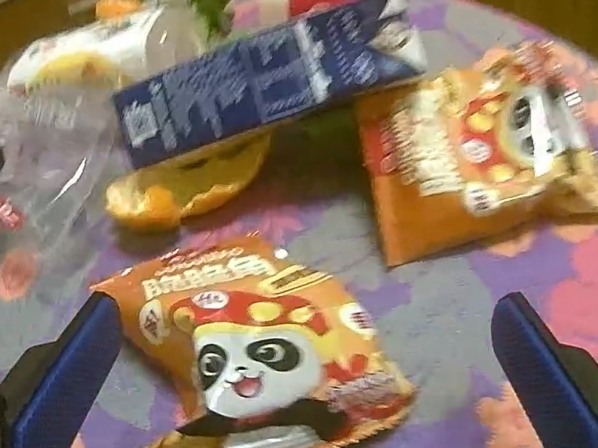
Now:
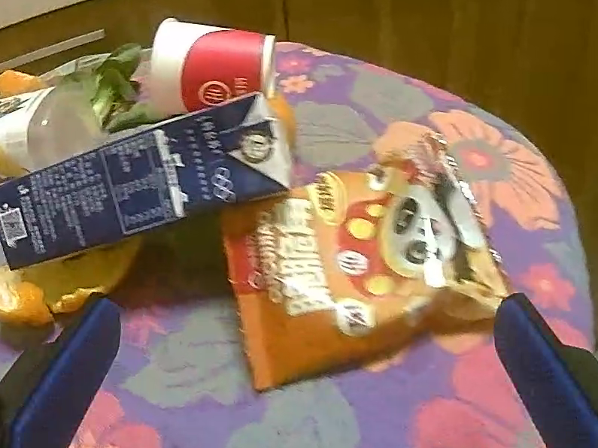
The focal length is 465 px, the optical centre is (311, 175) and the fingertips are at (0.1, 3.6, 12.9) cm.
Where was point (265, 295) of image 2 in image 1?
[397, 177]
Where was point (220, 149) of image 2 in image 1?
[358, 39]
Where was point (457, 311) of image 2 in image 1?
[566, 203]
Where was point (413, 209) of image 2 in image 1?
[525, 108]
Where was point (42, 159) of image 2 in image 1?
[165, 67]
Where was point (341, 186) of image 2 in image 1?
[462, 83]
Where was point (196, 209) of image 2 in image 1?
[337, 93]
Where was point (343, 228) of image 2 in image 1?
[465, 121]
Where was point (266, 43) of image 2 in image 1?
out of view
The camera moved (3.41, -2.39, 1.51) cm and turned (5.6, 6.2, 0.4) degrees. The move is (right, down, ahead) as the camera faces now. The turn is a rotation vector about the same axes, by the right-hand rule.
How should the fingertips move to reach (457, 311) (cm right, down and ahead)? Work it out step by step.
Match in image 1: (566, 203)
Lens distortion: too large to triangulate
Depth by eye ≈ 16.3 cm
Right of the camera ≈ 5.5 cm
Down from the camera ≈ 5.1 cm
Offset = (right, down, depth) − fingertips = (5.5, 5.1, 16.3) − (0.1, 3.6, 12.9) = (5.4, 1.5, 3.4) cm
Between the fingers? no
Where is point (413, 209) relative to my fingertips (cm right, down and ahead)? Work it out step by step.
Match in image 1: (525, 108)
Lens distortion: too large to triangulate
Depth by eye ≈ 17.8 cm
Right of the camera = (x − centre x) × depth ÷ focal length = (413 − 311) × 17.8 ÷ 465 = 3.9 cm
Down from the camera = (y − centre y) × depth ÷ focal length = (209 − 175) × 17.8 ÷ 465 = 1.3 cm
Offset = (right, down, depth) − fingertips = (3.9, 1.3, 17.8) − (0.1, 3.6, 12.9) = (3.8, -2.3, 4.9) cm
Between the fingers? no
